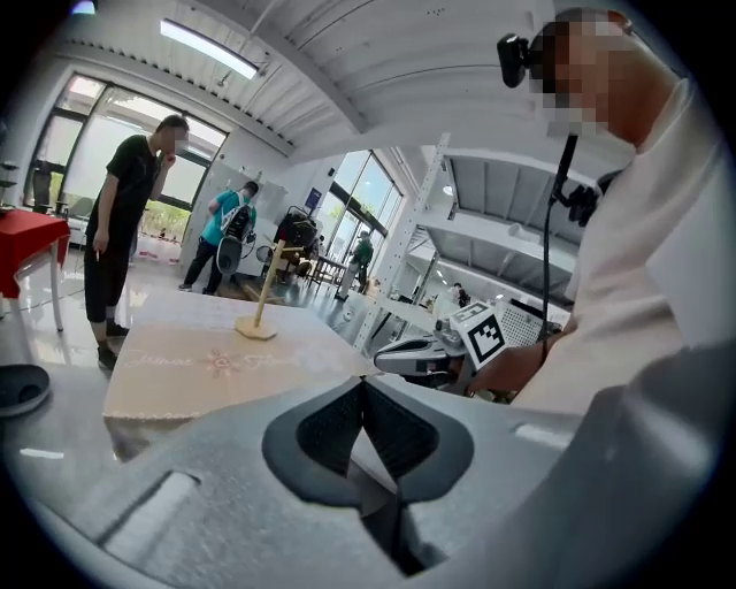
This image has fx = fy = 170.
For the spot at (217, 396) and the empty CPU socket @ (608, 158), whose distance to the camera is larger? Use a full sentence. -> I'd need a view that shows the empty CPU socket, and this one doesn't.
Give me the direct distance from the tree @ (261, 300) to the spot at (258, 204). Use a full sentence. -> Going straight from the tree @ (261, 300) to the spot at (258, 204) covers 297.7 centimetres.
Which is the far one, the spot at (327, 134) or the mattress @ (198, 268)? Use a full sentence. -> This photo doesn't show any mattress.
Can you tell how far the spot at (281, 362) is from the camera? Use a full sentence. -> The distance between the lens and the spot at (281, 362) is 47.5 centimetres.
Check which of the spot at (373, 415) and the spot at (469, 168) is farther from the camera. Use a full sentence. -> Out of the spot at (373, 415) and the spot at (469, 168), the one further from the camera is the spot at (469, 168).
